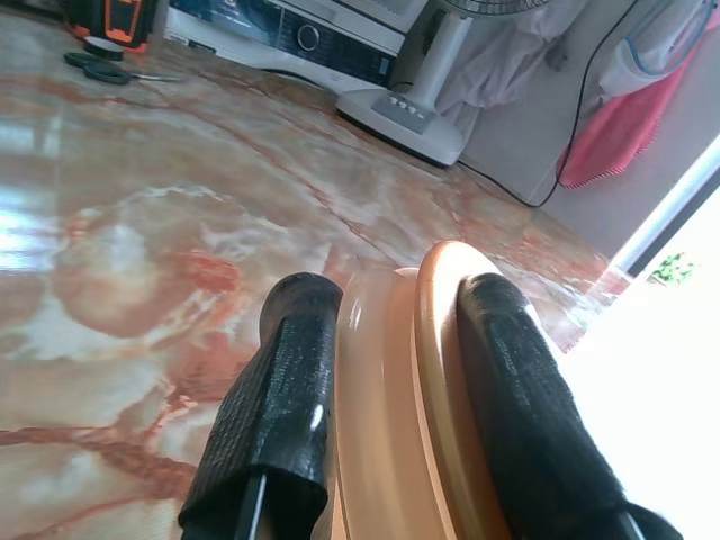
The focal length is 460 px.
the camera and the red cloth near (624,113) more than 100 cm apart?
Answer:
no
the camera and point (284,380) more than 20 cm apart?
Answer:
no
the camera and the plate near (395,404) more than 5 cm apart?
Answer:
yes
